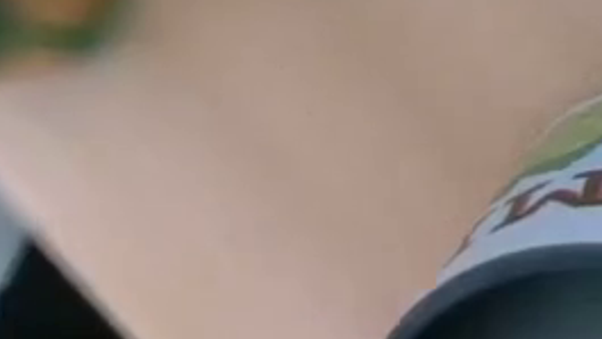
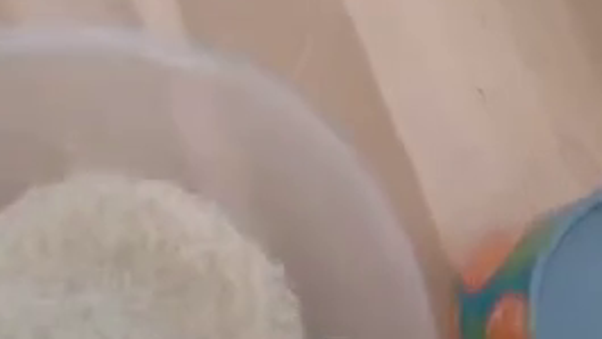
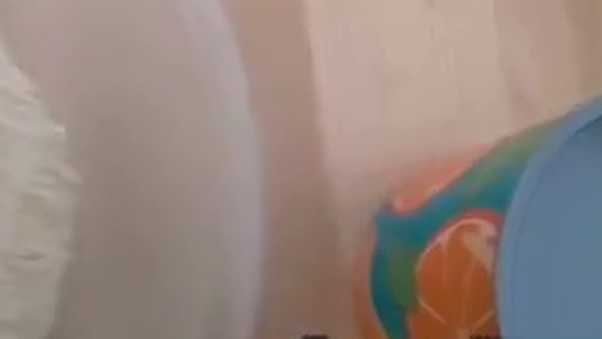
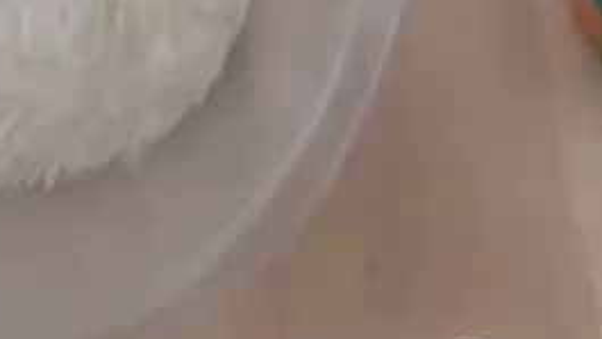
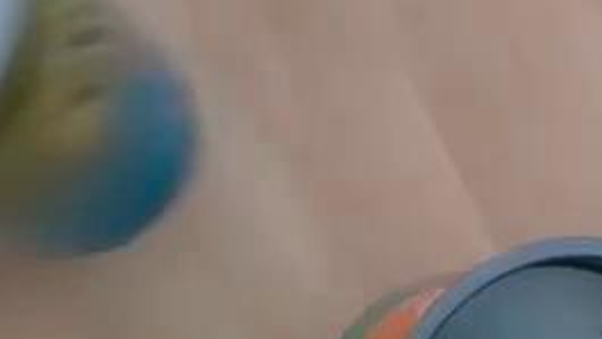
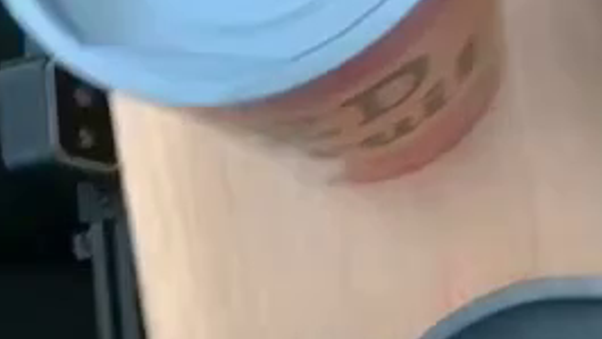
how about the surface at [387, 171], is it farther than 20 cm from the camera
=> no
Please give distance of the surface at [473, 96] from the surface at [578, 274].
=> 4.5 cm
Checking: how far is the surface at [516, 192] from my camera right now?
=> 15.4 cm
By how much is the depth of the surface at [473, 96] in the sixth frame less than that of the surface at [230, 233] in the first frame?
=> 7.9 cm
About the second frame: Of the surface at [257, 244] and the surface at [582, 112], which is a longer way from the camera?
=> the surface at [582, 112]
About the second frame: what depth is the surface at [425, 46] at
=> 23.0 cm
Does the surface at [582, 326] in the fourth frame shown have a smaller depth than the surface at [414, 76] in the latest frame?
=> no
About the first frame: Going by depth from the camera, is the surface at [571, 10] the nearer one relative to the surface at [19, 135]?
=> yes
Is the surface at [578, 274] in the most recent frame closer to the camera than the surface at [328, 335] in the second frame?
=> yes
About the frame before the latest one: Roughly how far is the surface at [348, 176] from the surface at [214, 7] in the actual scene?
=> 10.6 cm
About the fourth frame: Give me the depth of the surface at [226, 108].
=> 15.2 cm
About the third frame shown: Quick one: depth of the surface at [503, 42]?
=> 18.0 cm
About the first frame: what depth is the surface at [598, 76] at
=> 16.1 cm
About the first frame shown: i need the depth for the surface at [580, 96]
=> 16.4 cm
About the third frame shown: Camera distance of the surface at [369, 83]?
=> 16.7 cm
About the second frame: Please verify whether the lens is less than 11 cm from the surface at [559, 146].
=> no
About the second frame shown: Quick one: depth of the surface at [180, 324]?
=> 18.9 cm
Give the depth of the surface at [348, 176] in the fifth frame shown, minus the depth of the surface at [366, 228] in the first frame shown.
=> 15.4 cm
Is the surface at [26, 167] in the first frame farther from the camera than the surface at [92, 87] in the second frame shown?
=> yes
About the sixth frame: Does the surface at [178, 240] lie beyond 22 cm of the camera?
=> no
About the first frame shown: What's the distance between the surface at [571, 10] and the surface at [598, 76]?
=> 1.5 cm
